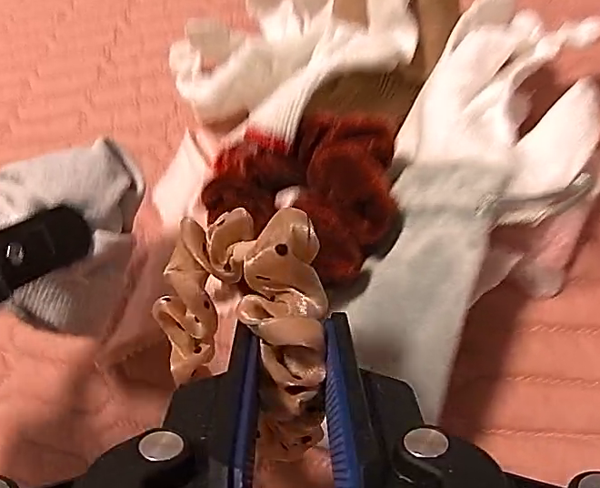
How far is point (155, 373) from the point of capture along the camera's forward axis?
204 mm

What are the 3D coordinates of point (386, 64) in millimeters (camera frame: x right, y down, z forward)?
(33, -67, 202)

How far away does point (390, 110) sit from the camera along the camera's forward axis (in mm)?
201

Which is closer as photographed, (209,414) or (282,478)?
(209,414)

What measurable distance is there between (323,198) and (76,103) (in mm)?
205

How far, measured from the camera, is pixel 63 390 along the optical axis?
0.694 ft

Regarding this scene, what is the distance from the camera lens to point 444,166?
0.549 ft

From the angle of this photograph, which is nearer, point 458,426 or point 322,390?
point 322,390

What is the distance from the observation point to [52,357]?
0.723 feet

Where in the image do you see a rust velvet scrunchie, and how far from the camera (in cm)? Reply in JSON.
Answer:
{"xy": [316, 183], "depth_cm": 16.4}

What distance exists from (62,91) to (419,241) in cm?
25.5

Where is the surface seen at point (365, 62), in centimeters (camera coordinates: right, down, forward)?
(2.4, -6.7, 20.2)

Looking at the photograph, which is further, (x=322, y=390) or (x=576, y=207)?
(x=576, y=207)

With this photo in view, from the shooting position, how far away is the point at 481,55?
18.9 centimetres

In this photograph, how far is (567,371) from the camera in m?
0.163

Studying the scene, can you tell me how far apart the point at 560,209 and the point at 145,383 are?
0.159 m

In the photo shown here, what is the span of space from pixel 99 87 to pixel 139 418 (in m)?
0.192

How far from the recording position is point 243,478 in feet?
0.255
